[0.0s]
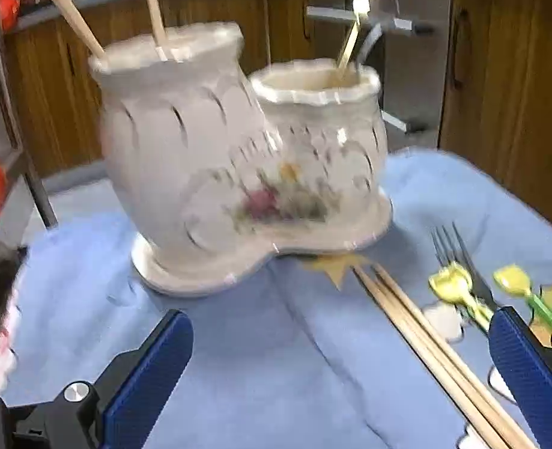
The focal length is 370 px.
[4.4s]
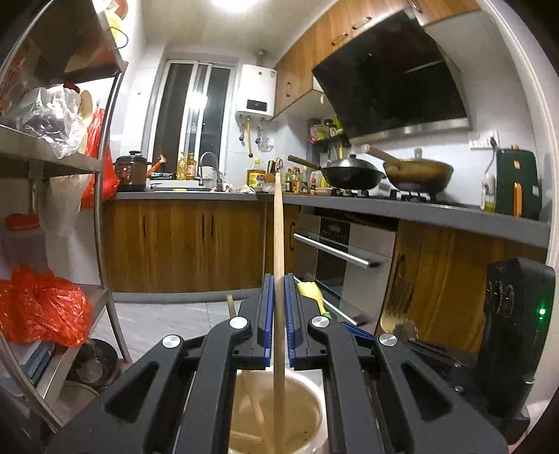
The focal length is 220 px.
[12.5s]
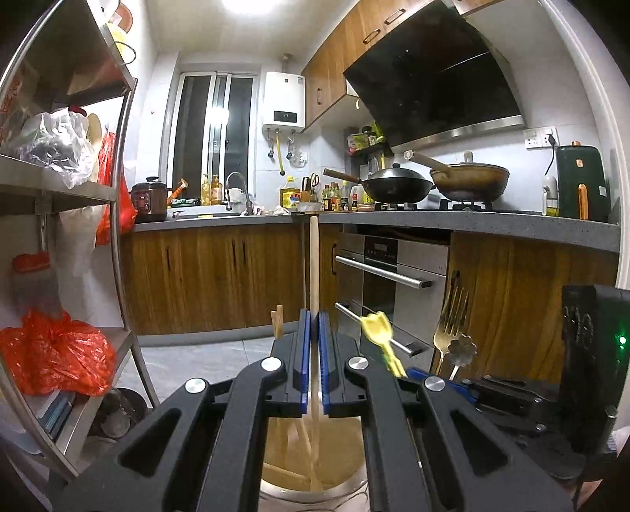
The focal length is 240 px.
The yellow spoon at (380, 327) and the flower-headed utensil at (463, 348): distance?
81 mm.
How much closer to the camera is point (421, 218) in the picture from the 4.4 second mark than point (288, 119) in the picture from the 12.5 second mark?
1297 mm.
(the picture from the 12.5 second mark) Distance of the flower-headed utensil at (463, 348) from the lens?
163 mm.
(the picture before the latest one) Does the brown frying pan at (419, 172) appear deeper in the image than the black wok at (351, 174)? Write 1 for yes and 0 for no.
0
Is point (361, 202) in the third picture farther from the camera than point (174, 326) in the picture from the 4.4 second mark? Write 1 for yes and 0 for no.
1
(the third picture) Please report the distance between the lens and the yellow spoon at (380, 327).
164 mm.
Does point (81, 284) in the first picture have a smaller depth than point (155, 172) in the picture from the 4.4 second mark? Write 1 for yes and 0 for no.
1
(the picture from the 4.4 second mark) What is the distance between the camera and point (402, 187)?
734 mm.
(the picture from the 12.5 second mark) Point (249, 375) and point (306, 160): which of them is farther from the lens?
Point (306, 160).
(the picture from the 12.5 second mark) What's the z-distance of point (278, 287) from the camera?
1493 mm.
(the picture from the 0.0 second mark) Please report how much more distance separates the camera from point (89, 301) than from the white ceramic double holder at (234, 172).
41 mm.
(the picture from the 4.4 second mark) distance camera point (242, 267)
1496 mm.
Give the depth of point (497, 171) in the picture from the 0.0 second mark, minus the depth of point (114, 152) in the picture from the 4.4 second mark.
-745 mm.
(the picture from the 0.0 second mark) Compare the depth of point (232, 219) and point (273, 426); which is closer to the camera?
Point (273, 426).
